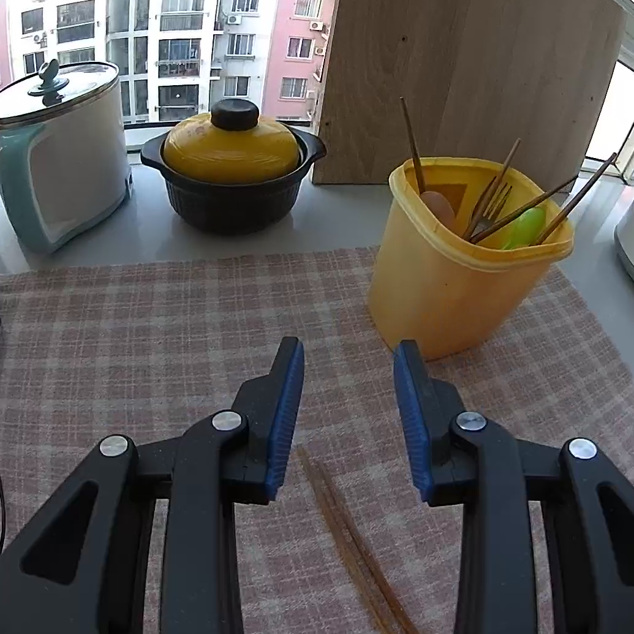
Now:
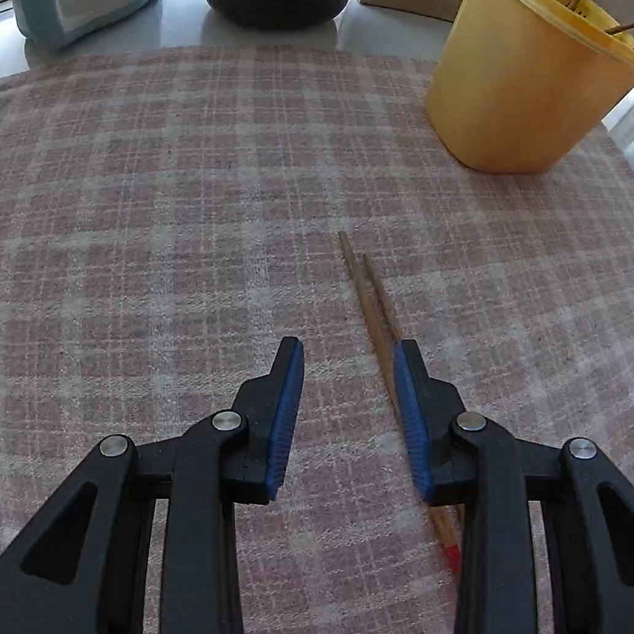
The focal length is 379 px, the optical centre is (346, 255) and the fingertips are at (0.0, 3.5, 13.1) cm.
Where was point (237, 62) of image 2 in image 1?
[203, 282]
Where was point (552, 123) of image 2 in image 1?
[475, 320]
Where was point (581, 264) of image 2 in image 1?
[518, 422]
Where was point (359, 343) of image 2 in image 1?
[319, 527]
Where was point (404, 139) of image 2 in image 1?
[350, 346]
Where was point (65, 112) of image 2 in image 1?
[65, 330]
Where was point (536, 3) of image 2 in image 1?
[440, 240]
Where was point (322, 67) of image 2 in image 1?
[276, 278]
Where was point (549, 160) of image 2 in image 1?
[485, 332]
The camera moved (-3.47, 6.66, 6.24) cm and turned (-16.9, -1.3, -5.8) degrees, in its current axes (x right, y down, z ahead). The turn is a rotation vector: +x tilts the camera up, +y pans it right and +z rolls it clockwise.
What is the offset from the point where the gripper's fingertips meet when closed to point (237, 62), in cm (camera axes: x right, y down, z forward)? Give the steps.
Same point in image 1: (203, 282)
Lens distortion: too large to triangulate
Depth: about 26.5 cm
Right of the camera: about -8.7 cm
Down from the camera: about -15.4 cm
From the fingertips = (right, down, depth) - fingertips = (-8.7, -15.4, 26.5) - (0.0, 3.5, 13.1) = (-8.7, -18.9, 13.4) cm
Would closing now pinch that exact spot? no
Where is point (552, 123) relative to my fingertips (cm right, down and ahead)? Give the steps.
Same point in image 1: (475, 320)
Lens distortion: too large to triangulate
Depth: about 21.7 cm
Right of the camera: about 14.0 cm
Down from the camera: about -8.9 cm
From the fingertips = (right, down, depth) - fingertips = (14.0, -8.9, 21.7) - (0.0, 3.5, 13.1) = (14.0, -12.4, 8.6) cm
Would closing now pinch that exact spot? no
